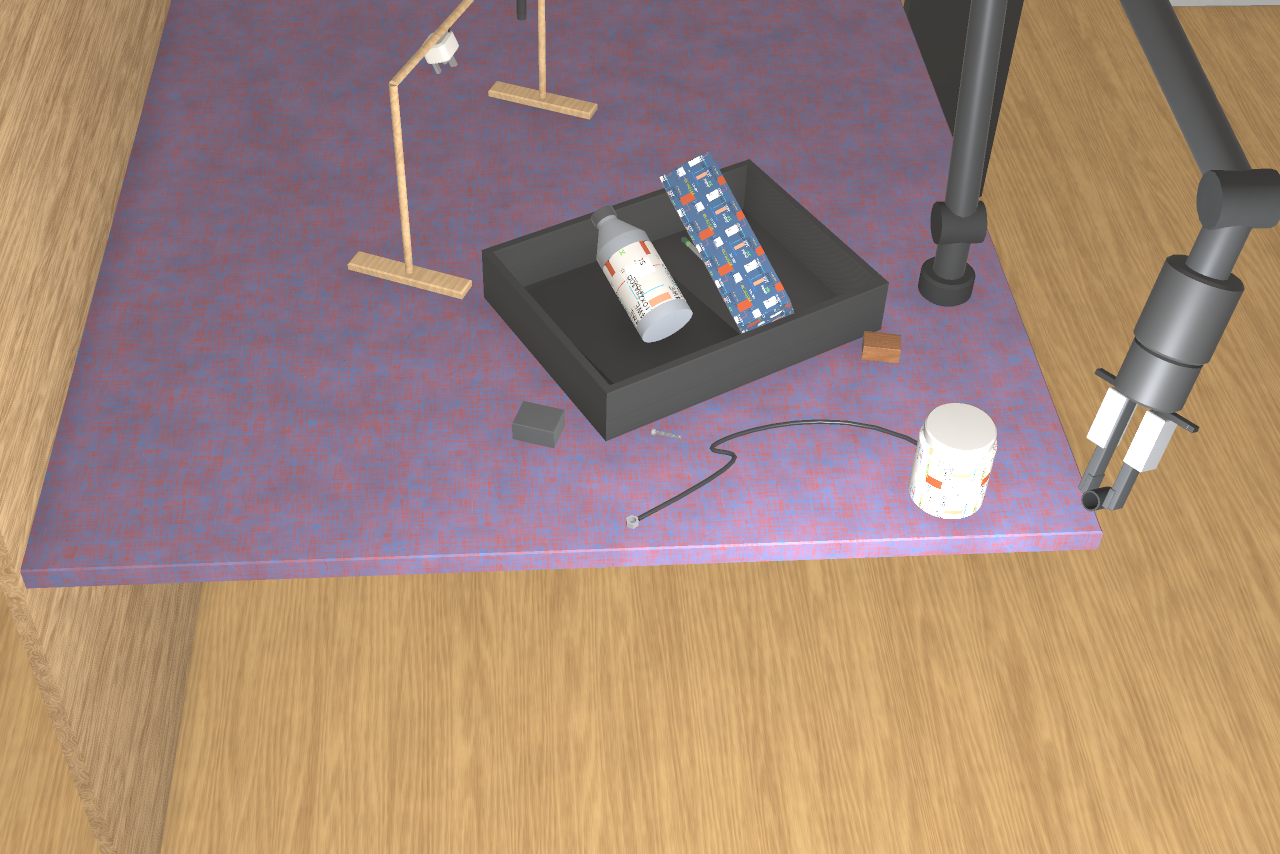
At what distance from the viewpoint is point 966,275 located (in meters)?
2.04

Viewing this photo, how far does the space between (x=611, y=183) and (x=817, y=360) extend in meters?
0.44

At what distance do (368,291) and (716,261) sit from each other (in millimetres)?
452

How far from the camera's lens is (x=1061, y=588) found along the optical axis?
270.2cm

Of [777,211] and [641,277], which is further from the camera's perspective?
[777,211]

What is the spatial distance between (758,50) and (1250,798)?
1352 mm

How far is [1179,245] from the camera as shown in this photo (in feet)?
11.15

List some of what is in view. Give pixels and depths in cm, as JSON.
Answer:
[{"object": "bottle", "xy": [639, 277], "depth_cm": 189.9}, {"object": "block", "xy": [881, 347], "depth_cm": 195.7}]

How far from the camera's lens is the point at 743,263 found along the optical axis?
6.259 ft

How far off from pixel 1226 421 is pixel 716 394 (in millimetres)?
1486

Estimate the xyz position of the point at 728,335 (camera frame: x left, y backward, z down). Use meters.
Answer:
(-0.107, -1.953, -0.111)

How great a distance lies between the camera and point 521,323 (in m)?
1.96

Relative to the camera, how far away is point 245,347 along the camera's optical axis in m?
1.96

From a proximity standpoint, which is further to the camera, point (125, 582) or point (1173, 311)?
point (125, 582)

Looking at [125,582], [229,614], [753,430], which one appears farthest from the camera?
[229,614]

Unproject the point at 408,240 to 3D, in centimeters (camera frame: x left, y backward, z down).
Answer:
(28.9, -201.3, -23.3)

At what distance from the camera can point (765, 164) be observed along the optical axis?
89.25 inches

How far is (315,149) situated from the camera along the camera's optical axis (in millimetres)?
2260
